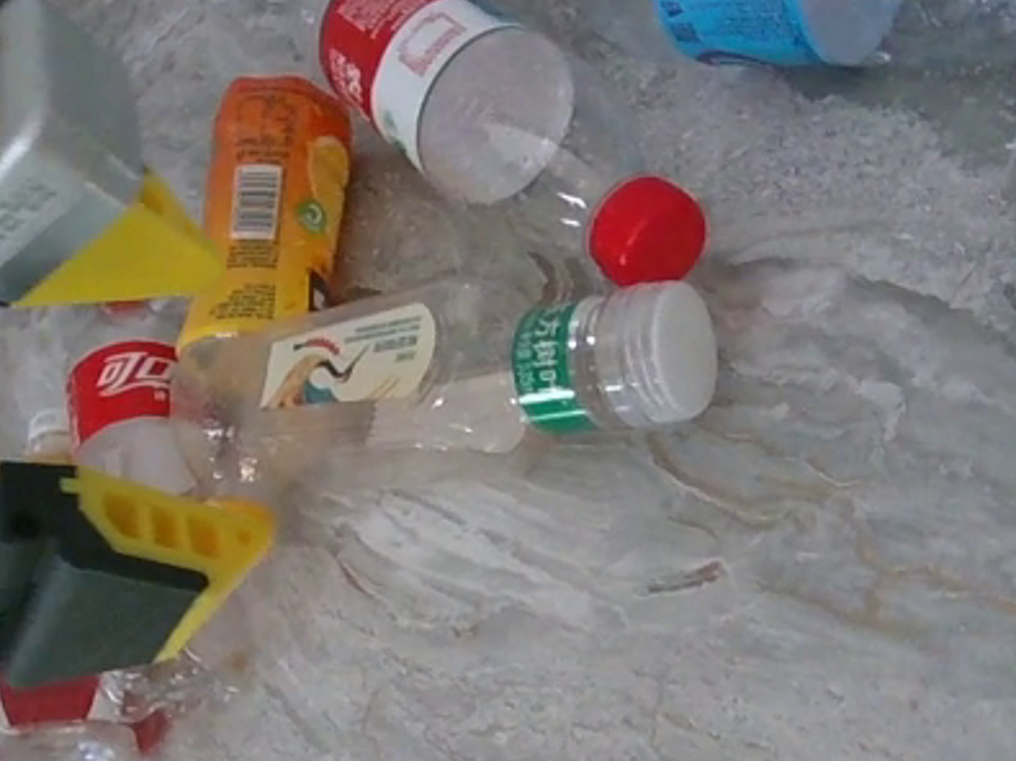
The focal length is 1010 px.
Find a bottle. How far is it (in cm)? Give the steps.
Location: (489, 109)
Edges: (457, 200), (552, 41)
Apparent span = √((552 - 457)² + (200 - 41)²) = 185 px
Physical span ≈ 6.2 cm
Depth = focal length × physical span / apparent span = 1010 × 6.2 / 185 = 33.8 cm
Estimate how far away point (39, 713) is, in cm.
39.0
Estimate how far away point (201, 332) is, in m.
0.391
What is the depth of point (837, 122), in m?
0.305
